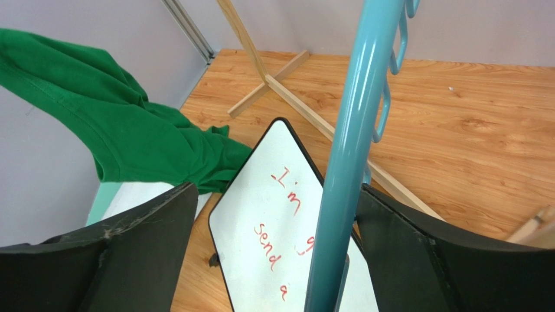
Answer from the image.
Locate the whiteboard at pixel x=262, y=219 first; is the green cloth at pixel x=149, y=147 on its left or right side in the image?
left

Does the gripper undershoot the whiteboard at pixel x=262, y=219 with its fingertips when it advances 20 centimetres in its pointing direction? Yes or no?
no

